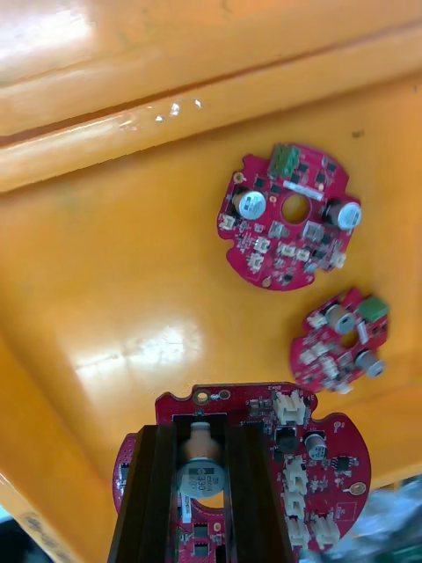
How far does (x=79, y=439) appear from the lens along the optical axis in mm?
287

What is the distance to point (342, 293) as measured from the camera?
0.848 ft

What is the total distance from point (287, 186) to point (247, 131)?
0.131 feet

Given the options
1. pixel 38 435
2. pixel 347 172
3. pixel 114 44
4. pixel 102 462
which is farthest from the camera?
pixel 102 462

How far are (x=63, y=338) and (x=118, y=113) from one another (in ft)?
0.550

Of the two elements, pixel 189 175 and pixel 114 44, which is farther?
pixel 189 175

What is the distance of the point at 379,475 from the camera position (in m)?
0.291

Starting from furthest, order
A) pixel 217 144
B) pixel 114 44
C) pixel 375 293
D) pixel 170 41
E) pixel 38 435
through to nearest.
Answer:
1. pixel 375 293
2. pixel 38 435
3. pixel 217 144
4. pixel 114 44
5. pixel 170 41

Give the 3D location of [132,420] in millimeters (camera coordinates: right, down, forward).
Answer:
(-58, 122, 286)

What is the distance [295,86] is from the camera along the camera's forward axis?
0.130 m

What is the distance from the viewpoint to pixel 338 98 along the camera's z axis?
198mm

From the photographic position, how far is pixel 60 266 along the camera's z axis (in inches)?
8.47

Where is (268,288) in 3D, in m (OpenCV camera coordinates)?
(0.043, 0.010, 0.228)

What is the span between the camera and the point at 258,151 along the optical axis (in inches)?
7.99

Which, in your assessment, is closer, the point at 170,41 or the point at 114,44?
the point at 170,41

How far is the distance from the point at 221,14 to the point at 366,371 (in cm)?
26.6

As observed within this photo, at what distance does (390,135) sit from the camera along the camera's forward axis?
213 mm

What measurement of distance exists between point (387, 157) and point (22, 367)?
28.5cm

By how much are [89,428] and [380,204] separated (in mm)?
281

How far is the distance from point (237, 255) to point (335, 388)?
0.513 feet

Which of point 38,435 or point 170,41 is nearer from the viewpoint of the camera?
point 170,41

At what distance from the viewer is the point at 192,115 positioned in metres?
0.129

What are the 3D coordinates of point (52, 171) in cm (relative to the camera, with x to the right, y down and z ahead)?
(-5.7, -3.8, 13.0)
